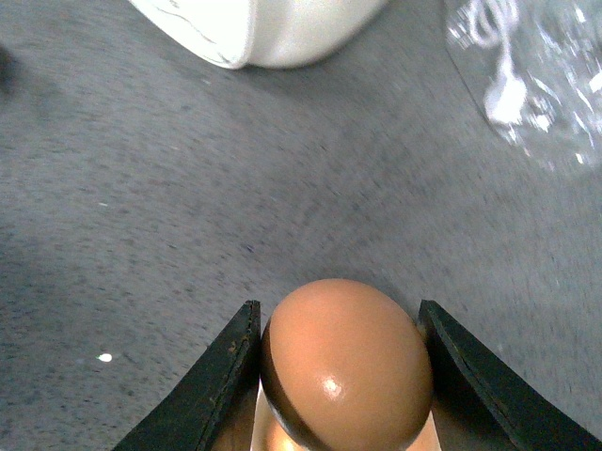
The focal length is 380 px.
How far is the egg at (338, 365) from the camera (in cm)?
8.5
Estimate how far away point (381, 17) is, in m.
0.323
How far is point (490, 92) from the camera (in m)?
0.310
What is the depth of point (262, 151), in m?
0.273
